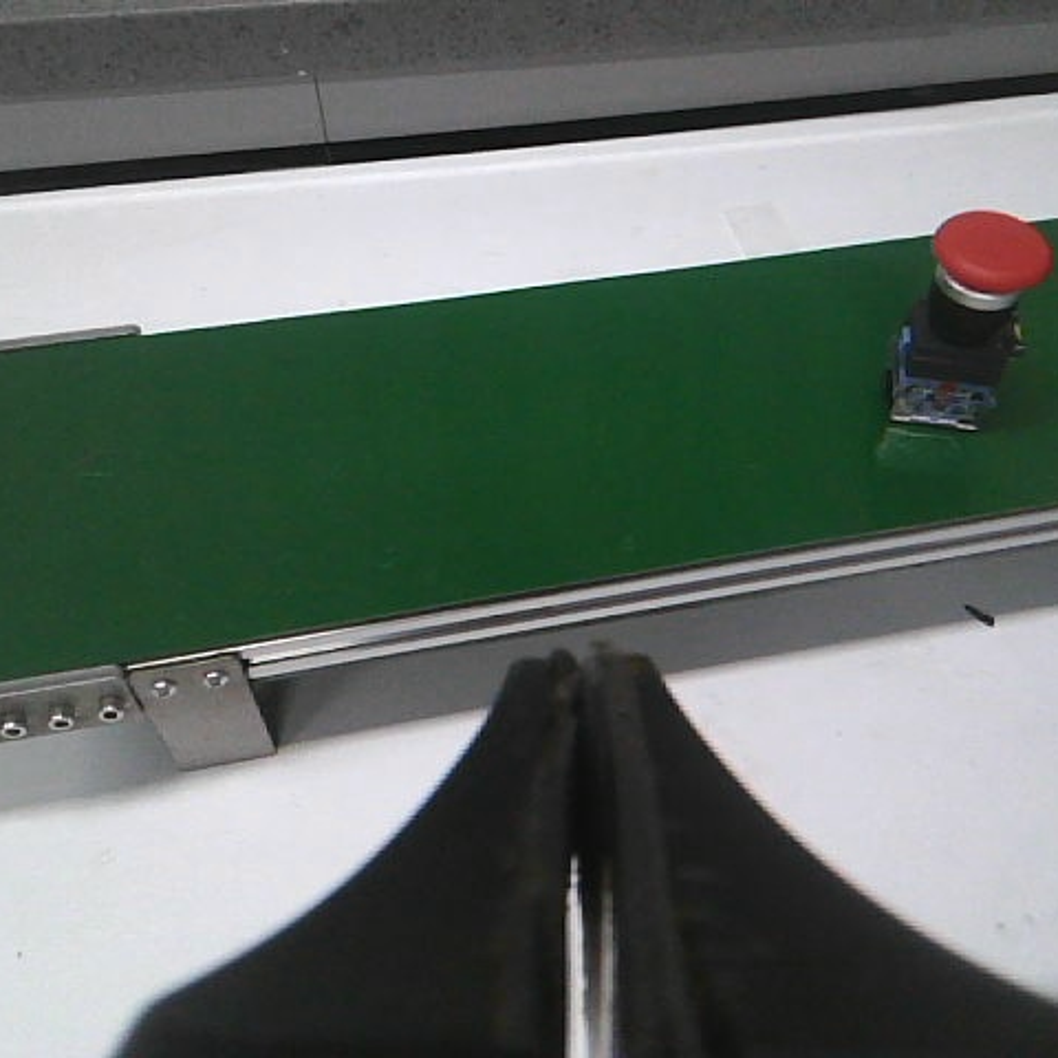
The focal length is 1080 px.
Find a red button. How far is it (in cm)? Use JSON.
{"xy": [990, 252], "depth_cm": 35.1}
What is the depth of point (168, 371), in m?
0.41
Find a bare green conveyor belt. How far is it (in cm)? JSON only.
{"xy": [153, 497], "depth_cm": 37.5}
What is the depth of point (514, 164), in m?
0.62
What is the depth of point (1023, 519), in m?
0.38
